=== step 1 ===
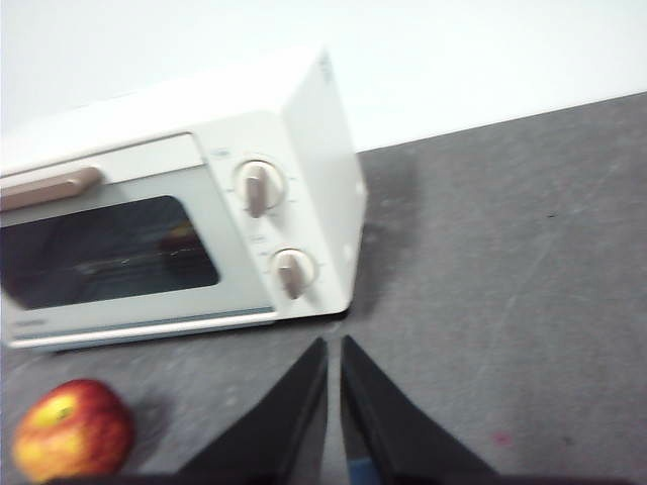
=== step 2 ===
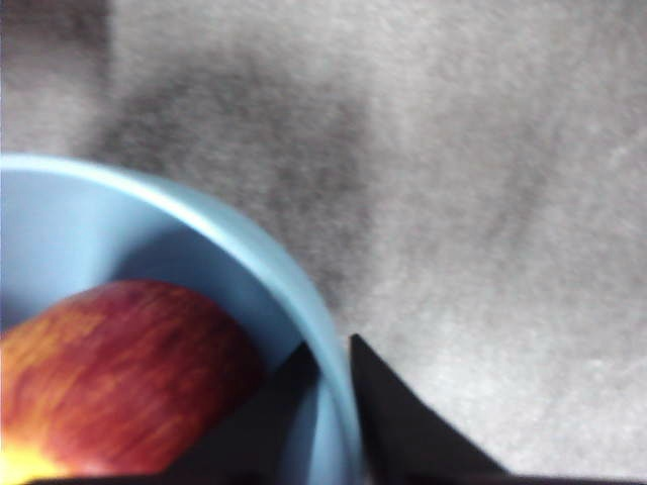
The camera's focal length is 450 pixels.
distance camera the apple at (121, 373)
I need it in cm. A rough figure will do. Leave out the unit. 9
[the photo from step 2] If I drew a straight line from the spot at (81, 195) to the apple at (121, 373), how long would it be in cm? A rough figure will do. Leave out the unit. 5
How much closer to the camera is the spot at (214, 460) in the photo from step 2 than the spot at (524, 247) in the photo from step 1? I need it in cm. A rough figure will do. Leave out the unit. 36
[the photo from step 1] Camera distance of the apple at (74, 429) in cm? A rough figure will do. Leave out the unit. 30
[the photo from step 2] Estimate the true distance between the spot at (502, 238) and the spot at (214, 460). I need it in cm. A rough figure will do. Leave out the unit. 9
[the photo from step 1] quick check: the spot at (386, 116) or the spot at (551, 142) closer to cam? spot at (551, 142)
